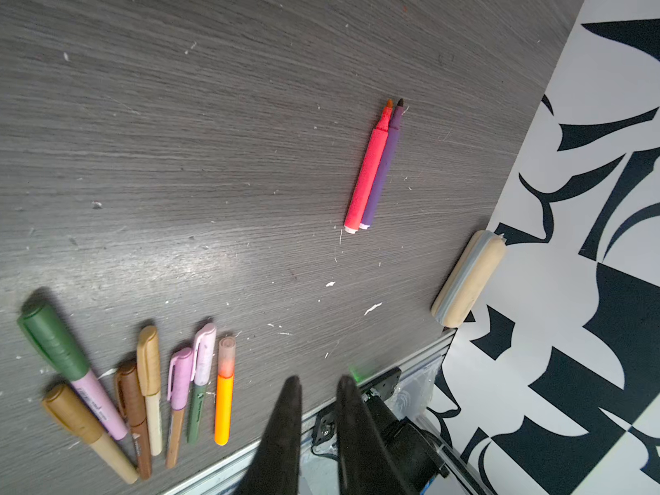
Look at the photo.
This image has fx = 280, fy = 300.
**Question:** Tell me how far into the scene the point at <522, 42> sits, measured from the camera.
**Answer:** 14.2 in.

**Question:** What's the spatial distance between the point at <77, 154> and the point at <18, 207>?
**Answer:** 1.5 in.

**Question:** How much distance separates the camera from the point at <545, 183>?
**Answer:** 20.7 in.

**Question:** Which of these two is further from the camera: the point at <257, 251>, the point at <77, 154>?
**Answer:** The point at <257, 251>.

